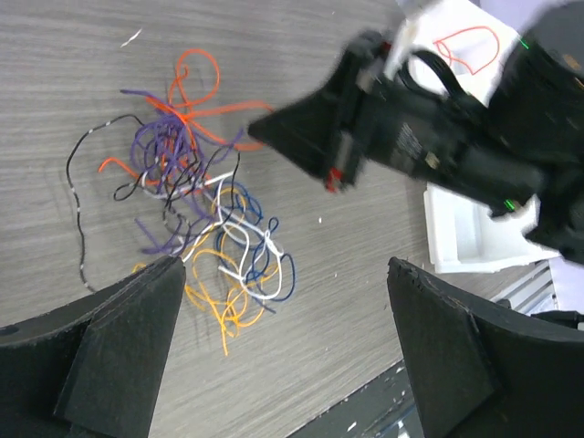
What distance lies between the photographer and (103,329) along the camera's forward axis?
83 mm

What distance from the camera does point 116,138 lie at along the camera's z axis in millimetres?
274

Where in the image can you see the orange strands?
(187, 116)

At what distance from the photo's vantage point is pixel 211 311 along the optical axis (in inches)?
11.92

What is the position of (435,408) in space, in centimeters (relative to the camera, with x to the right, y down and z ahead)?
(4.0, 5.3, 10.0)

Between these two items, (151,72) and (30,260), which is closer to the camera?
(30,260)

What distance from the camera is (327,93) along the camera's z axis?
0.232 m

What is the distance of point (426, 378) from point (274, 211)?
0.258 metres

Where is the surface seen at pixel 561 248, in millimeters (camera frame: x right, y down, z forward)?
(162, 17, 214)

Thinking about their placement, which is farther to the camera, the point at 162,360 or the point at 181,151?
the point at 181,151

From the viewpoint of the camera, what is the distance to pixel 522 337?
65 mm

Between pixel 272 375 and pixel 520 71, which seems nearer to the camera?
pixel 520 71

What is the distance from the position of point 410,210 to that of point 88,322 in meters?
0.449

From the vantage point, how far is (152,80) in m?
0.295

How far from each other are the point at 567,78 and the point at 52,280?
30.9 centimetres

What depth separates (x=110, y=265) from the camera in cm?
26.2

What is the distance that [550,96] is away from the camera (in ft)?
0.520

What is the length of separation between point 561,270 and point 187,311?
755mm
